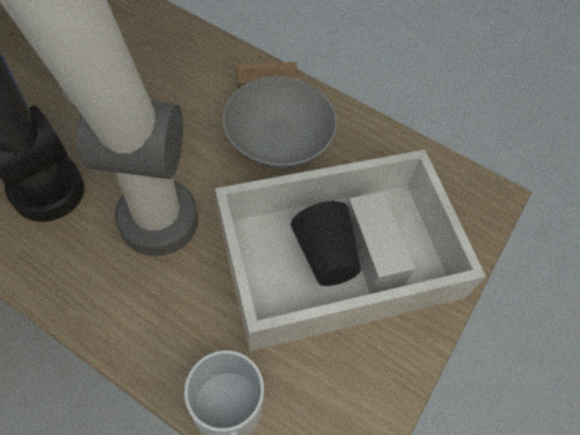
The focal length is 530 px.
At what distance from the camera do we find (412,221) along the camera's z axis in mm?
774

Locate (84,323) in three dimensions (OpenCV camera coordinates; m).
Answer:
(-0.260, 0.134, 0.671)

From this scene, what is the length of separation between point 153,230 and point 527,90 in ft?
6.397

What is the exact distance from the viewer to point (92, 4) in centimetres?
35.8

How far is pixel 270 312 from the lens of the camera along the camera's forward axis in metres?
0.691

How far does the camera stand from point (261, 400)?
55.0cm

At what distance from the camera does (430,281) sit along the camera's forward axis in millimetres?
649

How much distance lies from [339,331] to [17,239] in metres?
0.452

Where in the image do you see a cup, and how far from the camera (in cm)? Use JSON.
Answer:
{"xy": [328, 242], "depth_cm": 66.4}

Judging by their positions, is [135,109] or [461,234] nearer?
[135,109]

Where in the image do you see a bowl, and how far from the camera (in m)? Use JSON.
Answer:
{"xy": [279, 121], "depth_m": 0.849}

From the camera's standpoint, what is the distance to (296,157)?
0.815 m

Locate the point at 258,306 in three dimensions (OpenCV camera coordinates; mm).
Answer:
(-41, 117, 694)

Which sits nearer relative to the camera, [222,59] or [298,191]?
[298,191]

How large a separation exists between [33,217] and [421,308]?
21.25 inches

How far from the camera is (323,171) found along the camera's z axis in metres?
0.720

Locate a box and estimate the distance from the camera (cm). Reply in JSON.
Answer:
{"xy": [379, 243], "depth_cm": 68.9}

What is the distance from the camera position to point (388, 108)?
2.076 meters

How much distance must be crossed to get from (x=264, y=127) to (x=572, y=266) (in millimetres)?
1395

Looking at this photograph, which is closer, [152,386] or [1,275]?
[152,386]
